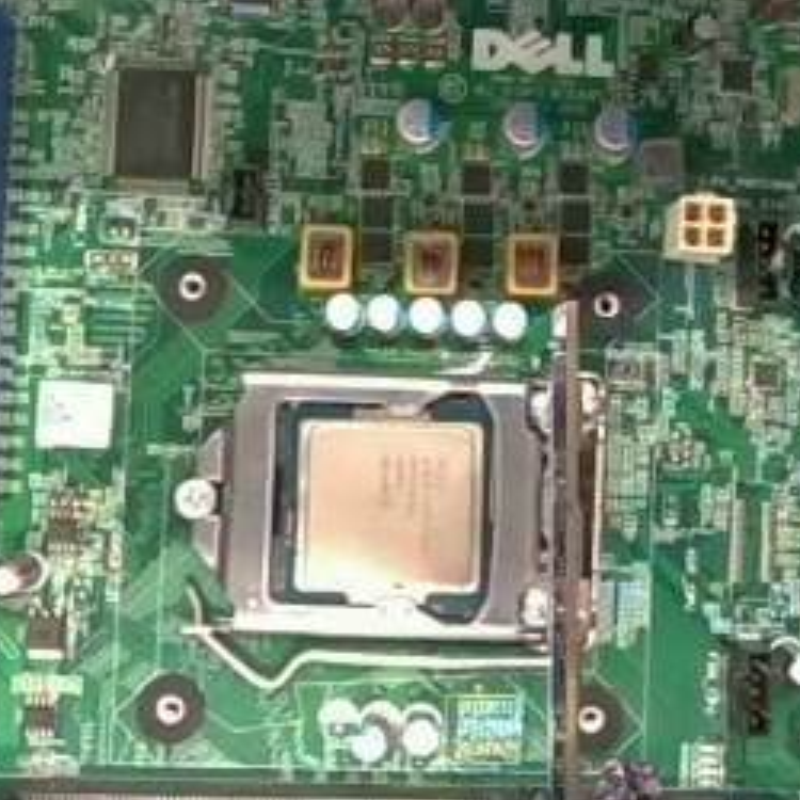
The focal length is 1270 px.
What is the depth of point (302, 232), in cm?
22.9
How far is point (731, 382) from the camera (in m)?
0.236
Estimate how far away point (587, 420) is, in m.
0.230
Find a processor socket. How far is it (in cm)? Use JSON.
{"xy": [379, 510], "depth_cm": 22.4}
